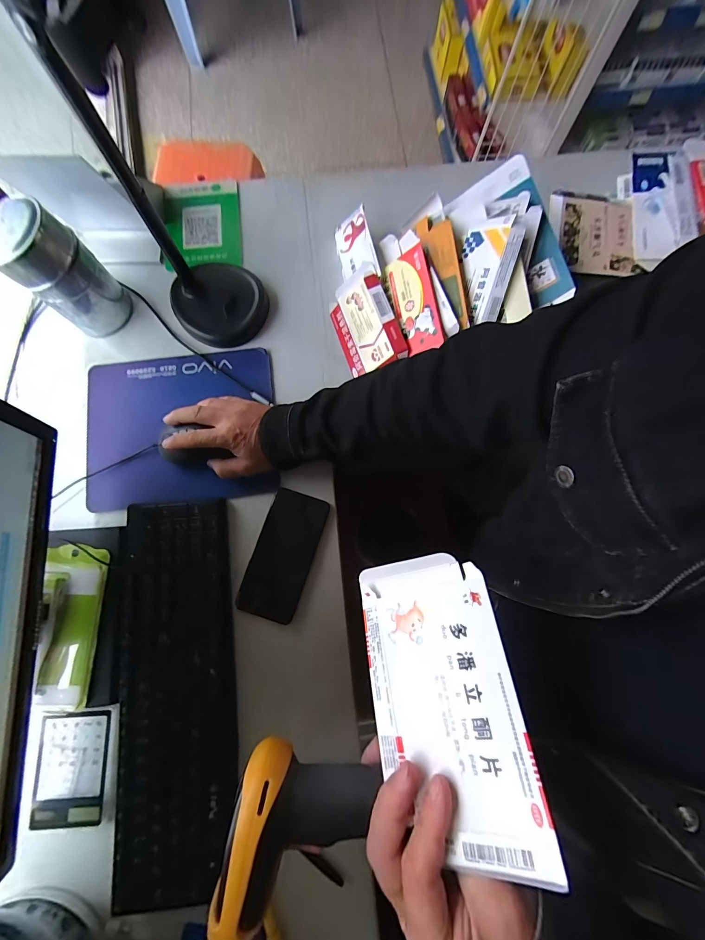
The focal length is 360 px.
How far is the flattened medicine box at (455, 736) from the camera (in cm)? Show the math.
Edges: (410, 559), (500, 880)
Physical size across the view ≈ 21.3 cm
Apparent size = √((500 - 410)² + (880 - 559)²) = 333 px
Distance = focal length · physical size / apparent size = 360 · 21.3 / 333 = 23.0 cm
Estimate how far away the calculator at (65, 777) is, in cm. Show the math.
Edges: (76, 712), (64, 828)
Physical size across the view ≈ 13.1 cm
Apparent size = √((76 - 64)² + (828 - 712)²) = 117 px
Distance = focal length · physical size / apparent size = 360 · 13.1 / 117 = 40.3 cm
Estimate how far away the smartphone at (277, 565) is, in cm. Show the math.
Edges: (305, 494), (261, 618)
Physical size across the view ≈ 17.0 cm
Apparent size = √((305 - 261)² + (618 - 494)²) = 132 px
Distance = focal length · physical size / apparent size = 360 · 17.0 / 132 = 46.4 cm
